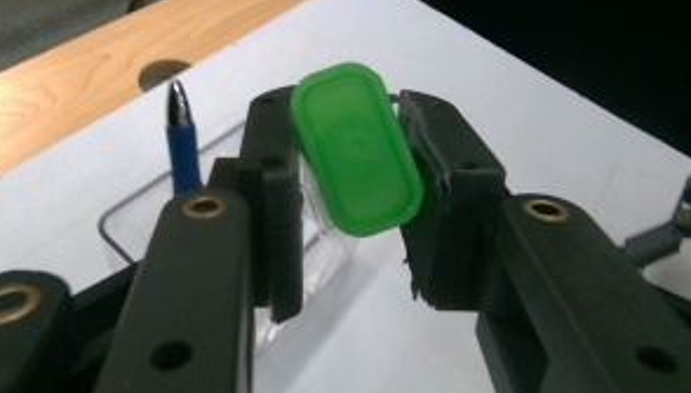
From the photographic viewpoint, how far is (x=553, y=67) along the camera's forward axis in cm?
121.4

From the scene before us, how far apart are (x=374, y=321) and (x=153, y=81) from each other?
24.9cm

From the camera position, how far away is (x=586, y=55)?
1160 millimetres

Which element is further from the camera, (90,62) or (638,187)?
(638,187)

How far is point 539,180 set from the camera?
395mm

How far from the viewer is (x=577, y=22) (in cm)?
113.3

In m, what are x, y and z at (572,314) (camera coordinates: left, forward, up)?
(-0.027, 0.062, -0.014)

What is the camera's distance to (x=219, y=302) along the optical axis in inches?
2.37

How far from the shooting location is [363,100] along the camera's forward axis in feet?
0.312

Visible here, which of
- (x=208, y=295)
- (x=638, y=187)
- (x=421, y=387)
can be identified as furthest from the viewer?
(x=638, y=187)

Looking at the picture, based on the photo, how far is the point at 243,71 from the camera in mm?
389

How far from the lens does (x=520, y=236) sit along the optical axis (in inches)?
3.02

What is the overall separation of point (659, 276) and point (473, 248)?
342mm

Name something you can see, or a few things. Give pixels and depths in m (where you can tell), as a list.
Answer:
- organizer (135, 222)
- pen (182, 142): 0.183 m
- green-capped container (356, 149): 0.094 m

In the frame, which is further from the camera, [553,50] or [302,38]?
[553,50]

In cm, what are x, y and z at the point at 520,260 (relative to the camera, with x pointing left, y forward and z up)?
(-2.5, 7.6, -0.9)

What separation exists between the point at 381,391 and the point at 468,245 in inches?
7.82

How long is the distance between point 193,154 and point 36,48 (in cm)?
128.4
